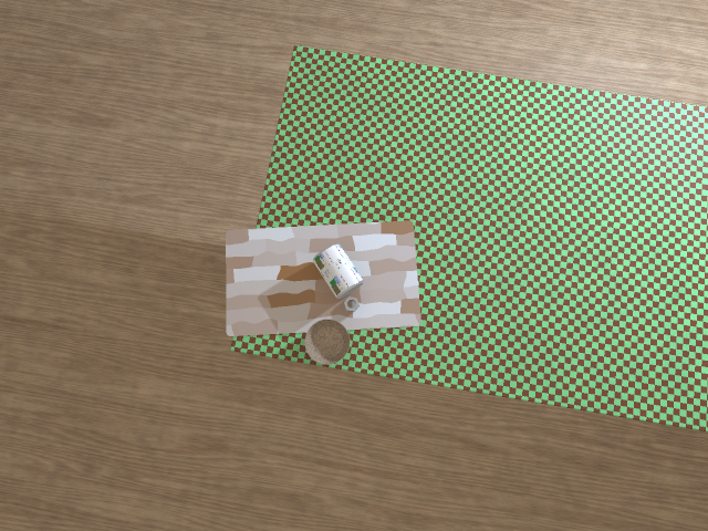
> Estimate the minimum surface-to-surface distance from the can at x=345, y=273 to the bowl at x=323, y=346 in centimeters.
approximately 5 centimeters
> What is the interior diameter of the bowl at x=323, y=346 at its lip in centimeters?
approximately 10 centimeters
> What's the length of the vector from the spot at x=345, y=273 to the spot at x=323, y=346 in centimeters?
approximately 18 centimeters
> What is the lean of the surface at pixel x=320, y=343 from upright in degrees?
approximately 90 deg
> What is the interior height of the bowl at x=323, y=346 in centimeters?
approximately 3 centimeters
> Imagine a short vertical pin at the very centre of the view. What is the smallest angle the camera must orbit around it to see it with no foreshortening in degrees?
approximately 79 deg
